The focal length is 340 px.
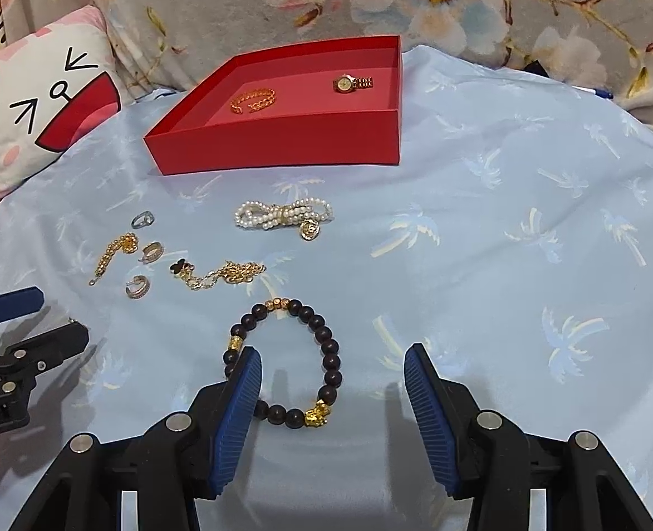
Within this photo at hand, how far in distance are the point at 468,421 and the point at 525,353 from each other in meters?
0.088

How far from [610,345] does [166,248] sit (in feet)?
0.951

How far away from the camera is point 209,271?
210 millimetres

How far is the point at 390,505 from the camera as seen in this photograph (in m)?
0.104

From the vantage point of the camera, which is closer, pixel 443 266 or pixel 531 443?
pixel 531 443

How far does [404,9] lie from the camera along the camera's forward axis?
38.4 cm

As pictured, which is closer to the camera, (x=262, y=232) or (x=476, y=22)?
(x=262, y=232)

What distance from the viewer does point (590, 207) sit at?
0.210m

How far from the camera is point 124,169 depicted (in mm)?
358

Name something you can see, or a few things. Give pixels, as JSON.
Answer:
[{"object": "black bead bracelet", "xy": [330, 357]}]

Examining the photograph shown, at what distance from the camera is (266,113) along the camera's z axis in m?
0.377

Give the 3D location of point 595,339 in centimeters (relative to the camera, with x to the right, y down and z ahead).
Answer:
(14.2, 3.8, 13.7)

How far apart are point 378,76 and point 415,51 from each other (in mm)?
93

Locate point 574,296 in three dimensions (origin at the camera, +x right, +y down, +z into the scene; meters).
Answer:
(0.141, 0.017, 0.159)

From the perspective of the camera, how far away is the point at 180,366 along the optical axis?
159 mm

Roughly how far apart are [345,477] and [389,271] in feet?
0.374

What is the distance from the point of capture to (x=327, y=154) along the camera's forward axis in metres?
0.274

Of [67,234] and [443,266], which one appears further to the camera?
[67,234]
